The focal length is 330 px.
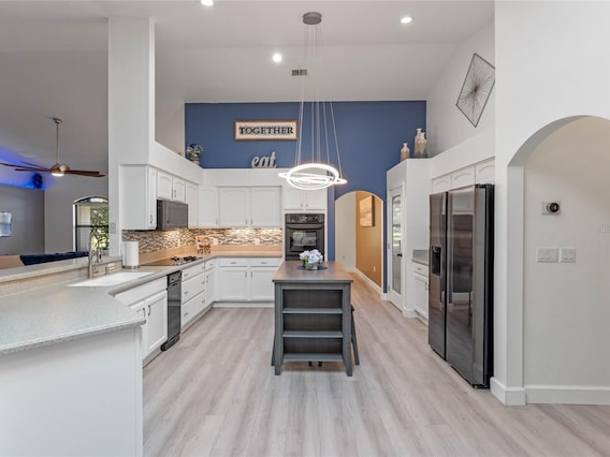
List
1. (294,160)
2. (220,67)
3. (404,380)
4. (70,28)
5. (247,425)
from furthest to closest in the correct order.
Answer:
(294,160) > (220,67) > (70,28) > (404,380) > (247,425)

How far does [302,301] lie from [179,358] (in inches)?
55.7

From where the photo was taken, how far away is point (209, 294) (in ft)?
17.4

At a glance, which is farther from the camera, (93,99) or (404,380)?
(93,99)

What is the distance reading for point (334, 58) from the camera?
498 cm

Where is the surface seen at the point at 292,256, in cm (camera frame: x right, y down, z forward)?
(-22, 49, 575)

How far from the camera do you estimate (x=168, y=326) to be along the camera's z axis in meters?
3.67

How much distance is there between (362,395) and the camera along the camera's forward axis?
276 centimetres

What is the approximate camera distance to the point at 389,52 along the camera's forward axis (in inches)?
194

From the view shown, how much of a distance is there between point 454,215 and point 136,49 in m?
3.87

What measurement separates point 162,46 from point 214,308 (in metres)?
3.98

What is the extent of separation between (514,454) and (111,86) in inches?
193

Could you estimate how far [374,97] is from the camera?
616 cm

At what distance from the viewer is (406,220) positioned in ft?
17.2

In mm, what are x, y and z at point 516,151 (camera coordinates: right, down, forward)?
(1628, -594, 2627)

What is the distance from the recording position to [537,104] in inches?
95.3

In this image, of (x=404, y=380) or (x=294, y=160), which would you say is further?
(x=294, y=160)

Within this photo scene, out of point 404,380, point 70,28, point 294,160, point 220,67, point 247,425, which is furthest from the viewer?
point 294,160

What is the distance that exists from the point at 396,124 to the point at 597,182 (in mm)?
4043

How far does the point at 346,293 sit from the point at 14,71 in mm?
5557

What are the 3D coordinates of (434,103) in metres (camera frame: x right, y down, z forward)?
(2.28, -2.21, 5.96)

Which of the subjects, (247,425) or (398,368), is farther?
(398,368)

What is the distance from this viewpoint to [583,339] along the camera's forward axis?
2689 millimetres
